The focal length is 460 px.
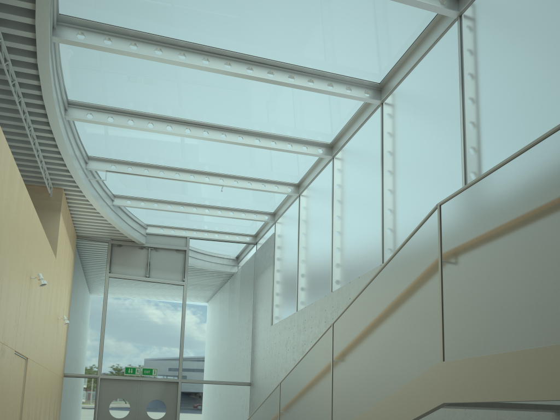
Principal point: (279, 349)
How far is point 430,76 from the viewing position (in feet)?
19.2

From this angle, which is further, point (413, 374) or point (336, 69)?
point (336, 69)

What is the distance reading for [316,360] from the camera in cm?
462

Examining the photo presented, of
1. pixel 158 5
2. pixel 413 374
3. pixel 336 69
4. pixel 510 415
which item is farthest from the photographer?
pixel 336 69

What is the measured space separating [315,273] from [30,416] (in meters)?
5.55

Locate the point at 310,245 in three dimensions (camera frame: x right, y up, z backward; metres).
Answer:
(0.61, 2.09, -9.35)

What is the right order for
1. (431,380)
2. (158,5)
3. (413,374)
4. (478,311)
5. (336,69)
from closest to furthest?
(478,311) → (431,380) → (413,374) → (158,5) → (336,69)

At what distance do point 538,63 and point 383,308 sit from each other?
2904 mm

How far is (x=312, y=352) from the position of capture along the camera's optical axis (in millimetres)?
4730

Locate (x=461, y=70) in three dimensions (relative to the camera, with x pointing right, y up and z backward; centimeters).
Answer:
(206, 316, -527)

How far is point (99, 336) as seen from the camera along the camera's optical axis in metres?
11.7

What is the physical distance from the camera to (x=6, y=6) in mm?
4824

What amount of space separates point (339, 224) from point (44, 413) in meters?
6.46

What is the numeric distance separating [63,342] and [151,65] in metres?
6.63

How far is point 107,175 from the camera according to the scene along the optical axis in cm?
954

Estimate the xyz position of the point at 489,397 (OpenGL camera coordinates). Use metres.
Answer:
(1.08, -0.25, -2.40)

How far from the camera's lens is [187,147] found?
850cm

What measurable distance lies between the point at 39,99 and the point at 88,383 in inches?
270

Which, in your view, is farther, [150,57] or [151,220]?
[151,220]

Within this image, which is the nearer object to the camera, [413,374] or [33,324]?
[413,374]

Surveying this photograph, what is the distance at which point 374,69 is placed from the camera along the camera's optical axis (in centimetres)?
655

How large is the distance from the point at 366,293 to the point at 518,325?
5.17 feet

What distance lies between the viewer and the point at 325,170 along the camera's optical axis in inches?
350
